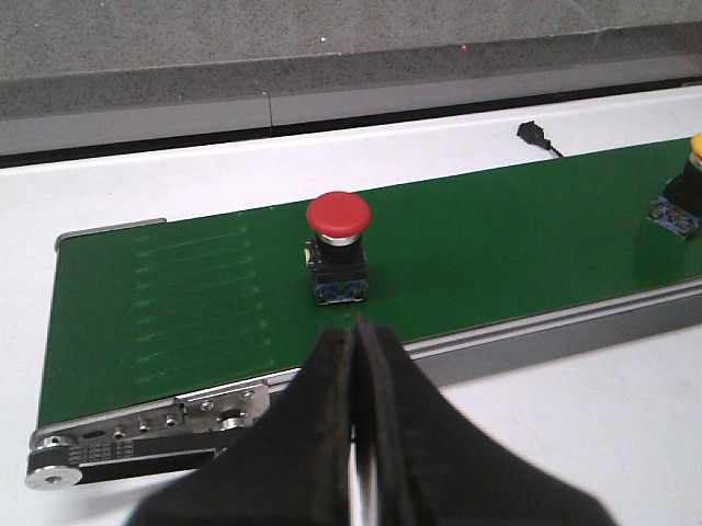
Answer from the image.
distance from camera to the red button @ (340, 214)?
31.4 centimeters or so.
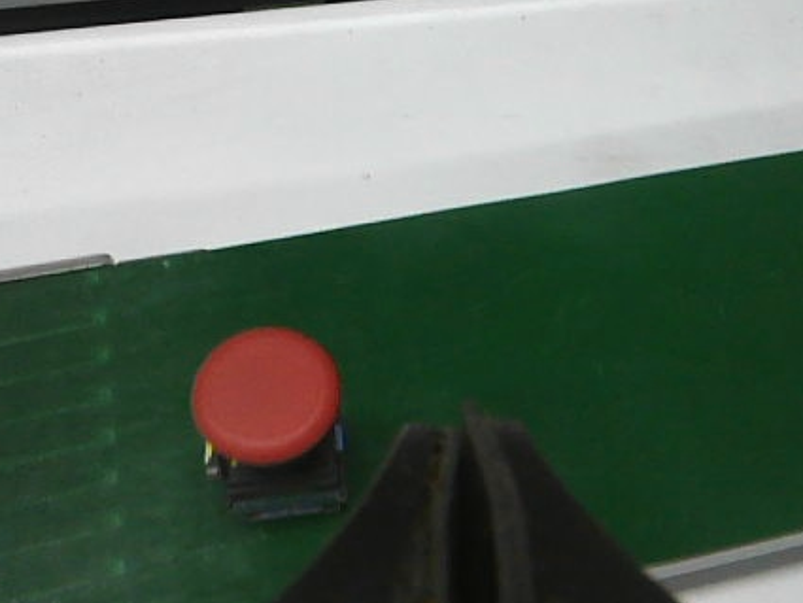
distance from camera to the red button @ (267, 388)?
25.0 centimeters or so.
